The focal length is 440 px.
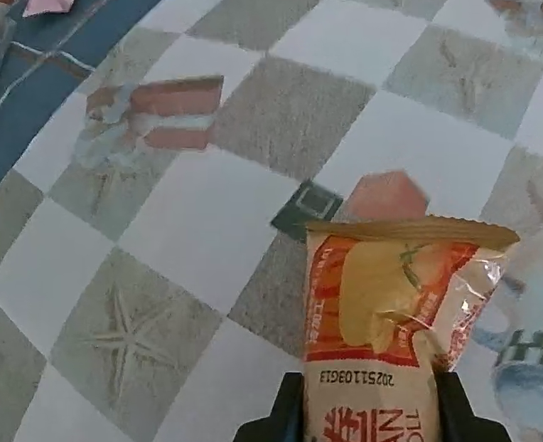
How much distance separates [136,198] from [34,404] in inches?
4.23

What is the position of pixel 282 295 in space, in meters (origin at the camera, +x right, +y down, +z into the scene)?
(0.004, 0.027, 0.161)

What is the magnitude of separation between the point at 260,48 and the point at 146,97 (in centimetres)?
6.8

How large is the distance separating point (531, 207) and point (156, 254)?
157mm

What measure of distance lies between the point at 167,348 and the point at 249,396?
0.04 m

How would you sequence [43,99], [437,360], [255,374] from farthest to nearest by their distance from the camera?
[43,99]
[255,374]
[437,360]

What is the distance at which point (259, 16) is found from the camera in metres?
0.25

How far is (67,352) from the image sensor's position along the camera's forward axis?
174 millimetres

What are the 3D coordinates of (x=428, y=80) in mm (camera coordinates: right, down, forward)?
(72, -70, 193)

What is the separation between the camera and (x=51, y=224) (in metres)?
0.21

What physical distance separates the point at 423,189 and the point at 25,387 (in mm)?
200

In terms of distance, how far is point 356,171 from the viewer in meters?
0.18

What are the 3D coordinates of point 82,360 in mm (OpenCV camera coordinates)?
(-84, 56, 170)

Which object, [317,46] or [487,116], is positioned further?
[317,46]

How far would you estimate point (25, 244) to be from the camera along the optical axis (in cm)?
21.0

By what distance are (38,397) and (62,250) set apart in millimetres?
70

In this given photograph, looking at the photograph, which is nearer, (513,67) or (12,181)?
(513,67)

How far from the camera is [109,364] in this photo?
6.54 inches

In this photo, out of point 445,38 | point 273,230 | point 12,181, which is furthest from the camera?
point 12,181

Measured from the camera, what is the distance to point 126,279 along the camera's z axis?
0.597 feet

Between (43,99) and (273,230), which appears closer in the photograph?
(273,230)

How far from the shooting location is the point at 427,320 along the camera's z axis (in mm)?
100

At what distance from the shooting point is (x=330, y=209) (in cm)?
17.2
